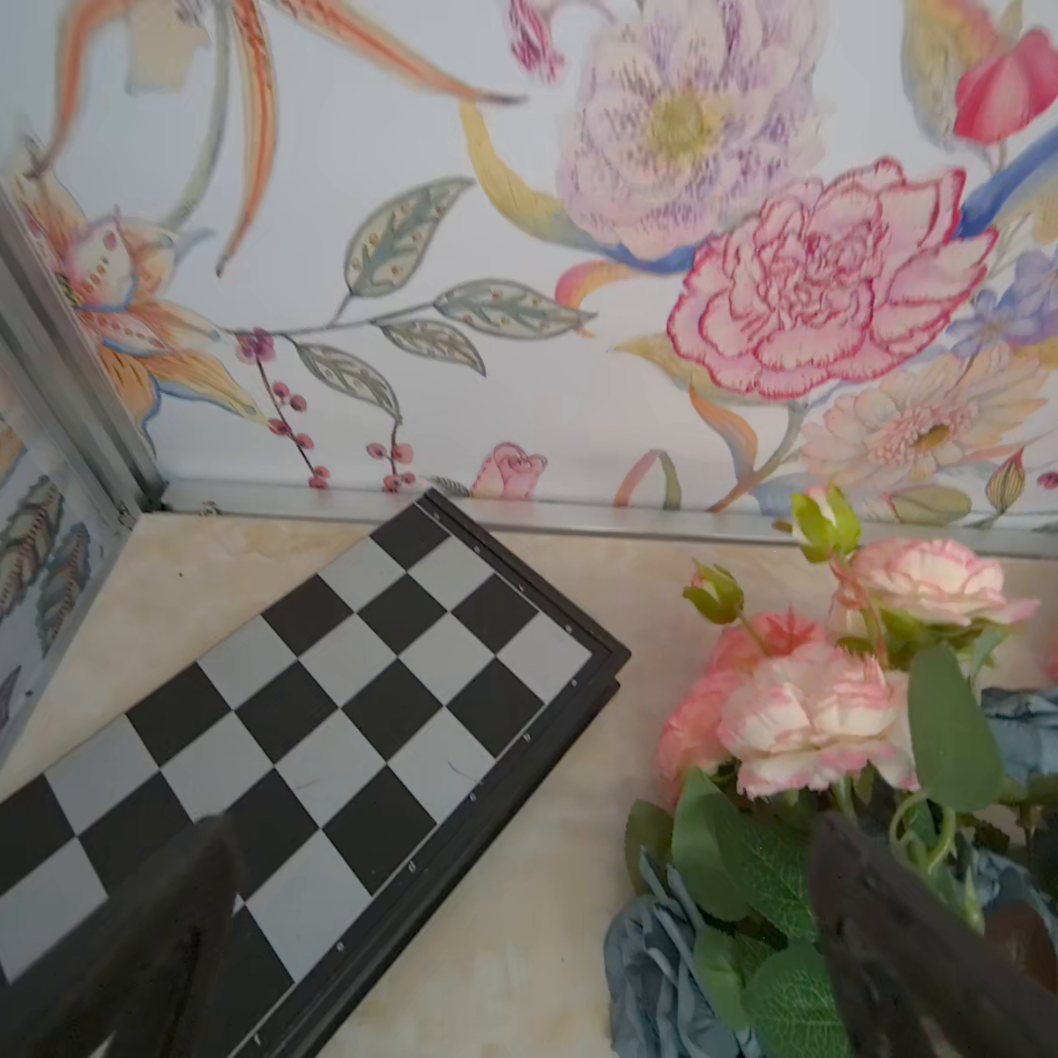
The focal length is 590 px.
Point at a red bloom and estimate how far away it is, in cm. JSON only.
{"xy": [1017, 82], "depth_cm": 25.0}
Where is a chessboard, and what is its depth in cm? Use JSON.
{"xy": [370, 725], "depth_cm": 28.1}
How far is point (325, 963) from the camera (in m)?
0.225
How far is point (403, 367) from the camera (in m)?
0.366
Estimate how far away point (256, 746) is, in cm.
27.2
